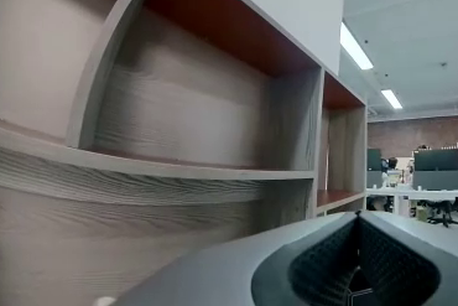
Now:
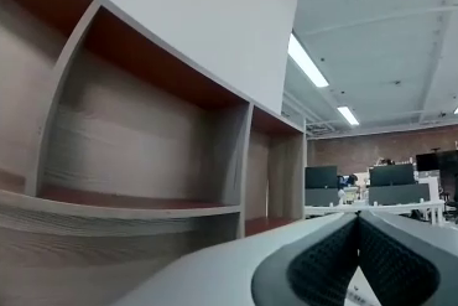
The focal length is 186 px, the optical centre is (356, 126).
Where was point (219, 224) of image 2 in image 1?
[290, 191]
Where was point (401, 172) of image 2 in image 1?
[447, 158]
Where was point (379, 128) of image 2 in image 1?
[423, 112]
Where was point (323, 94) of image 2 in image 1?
[367, 77]
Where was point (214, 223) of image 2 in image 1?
[284, 190]
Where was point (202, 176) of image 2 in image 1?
[269, 144]
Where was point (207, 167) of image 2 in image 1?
[275, 135]
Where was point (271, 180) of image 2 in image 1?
[332, 153]
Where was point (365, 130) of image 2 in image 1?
[409, 115]
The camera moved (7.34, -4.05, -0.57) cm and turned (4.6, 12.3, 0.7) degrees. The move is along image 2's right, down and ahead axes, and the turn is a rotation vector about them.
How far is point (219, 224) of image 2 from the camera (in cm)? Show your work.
In image 1: (290, 191)
Lens distortion: too large to triangulate
Estimated depth ~ 29.2 cm
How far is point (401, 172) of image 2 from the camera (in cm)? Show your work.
In image 1: (447, 158)
Lens distortion: too large to triangulate
Estimated depth ~ 246.8 cm
